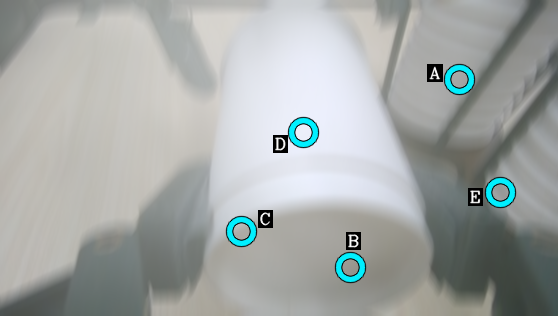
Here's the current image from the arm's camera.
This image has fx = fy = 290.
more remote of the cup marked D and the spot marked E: The spot marked E
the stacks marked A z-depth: 18 centimeters
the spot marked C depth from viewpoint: 6 centimeters
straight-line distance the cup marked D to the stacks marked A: 17 centimeters
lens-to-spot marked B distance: 7 centimeters
